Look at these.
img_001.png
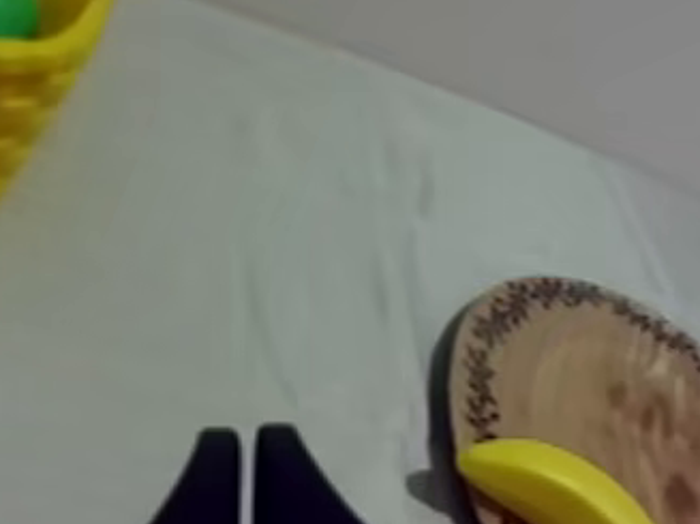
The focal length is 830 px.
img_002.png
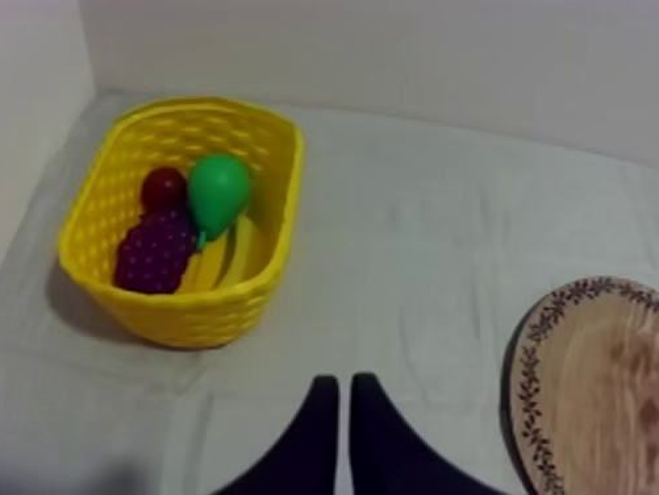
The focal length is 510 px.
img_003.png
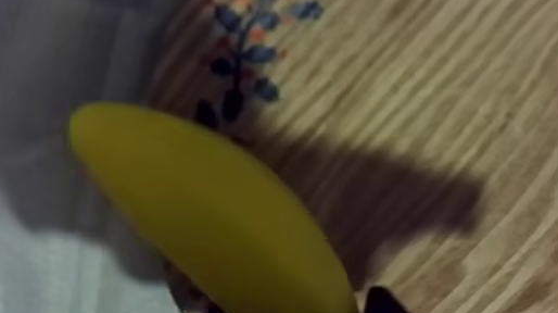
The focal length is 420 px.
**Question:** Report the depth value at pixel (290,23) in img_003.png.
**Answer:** 4.3 in or so.

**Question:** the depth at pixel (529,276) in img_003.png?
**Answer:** Pixel (529,276) in img_003.png sits about 5.6 in away.

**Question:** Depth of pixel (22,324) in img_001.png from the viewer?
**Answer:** Somewhere near 13.3 in.

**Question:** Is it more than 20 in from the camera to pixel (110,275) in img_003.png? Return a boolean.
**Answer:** False

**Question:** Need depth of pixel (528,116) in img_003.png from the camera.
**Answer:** The depth is 4.6 in.

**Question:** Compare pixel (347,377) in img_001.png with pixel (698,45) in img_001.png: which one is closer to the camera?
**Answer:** That's pixel (347,377) in img_001.png.

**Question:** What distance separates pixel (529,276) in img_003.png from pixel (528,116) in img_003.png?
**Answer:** Close to 2.7 in.

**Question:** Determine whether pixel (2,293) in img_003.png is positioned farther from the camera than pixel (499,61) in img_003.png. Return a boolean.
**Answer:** True

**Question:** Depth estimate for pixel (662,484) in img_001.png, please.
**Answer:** Looks like 17.1 in.

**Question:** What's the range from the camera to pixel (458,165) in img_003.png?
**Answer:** I'd say 4.9 in.

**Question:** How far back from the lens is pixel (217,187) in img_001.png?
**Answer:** Roughly 18.3 in from the viewpoint.

